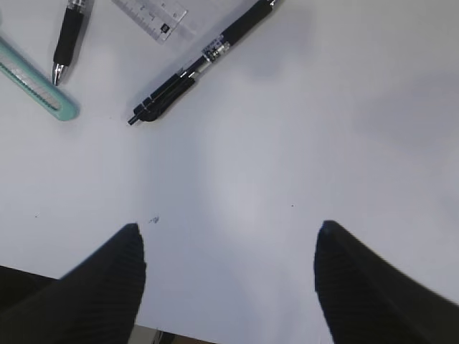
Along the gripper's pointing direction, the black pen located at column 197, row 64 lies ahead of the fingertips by 15.9 centimetres.
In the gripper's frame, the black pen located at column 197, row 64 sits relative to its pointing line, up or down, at 3.0 centimetres up.
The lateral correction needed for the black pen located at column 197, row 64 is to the left.
